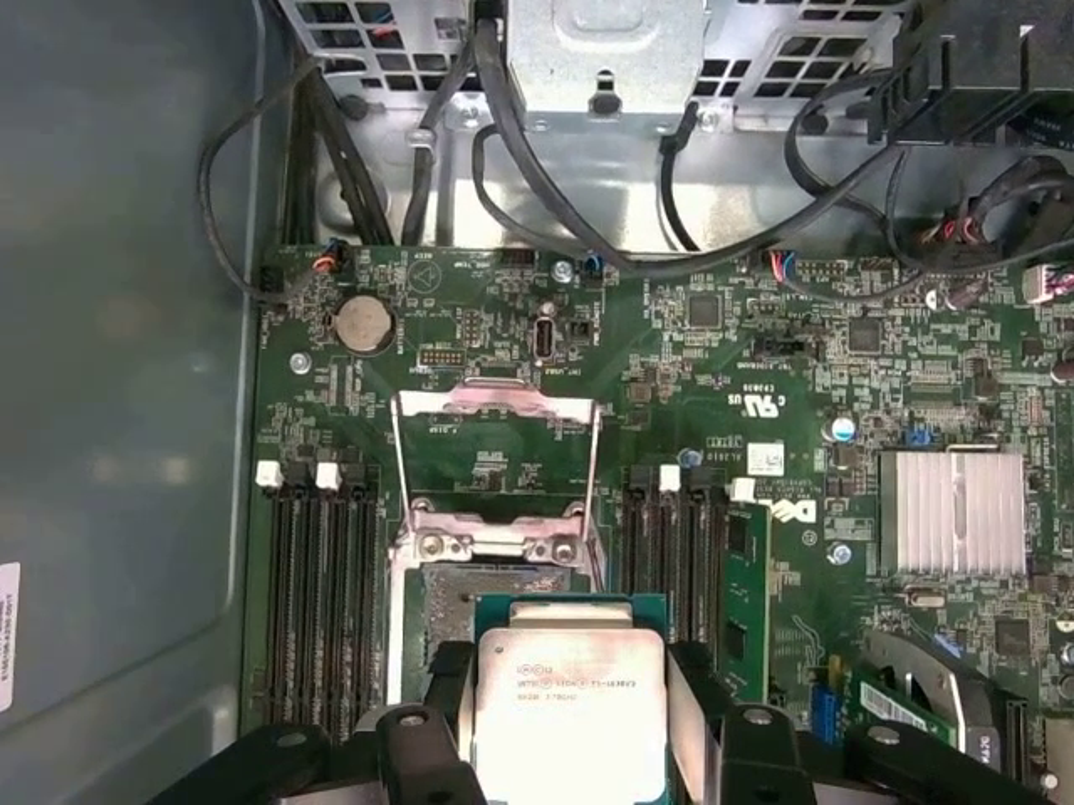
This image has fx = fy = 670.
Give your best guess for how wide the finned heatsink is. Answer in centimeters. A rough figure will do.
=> 5
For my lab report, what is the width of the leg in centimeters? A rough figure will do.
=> not found
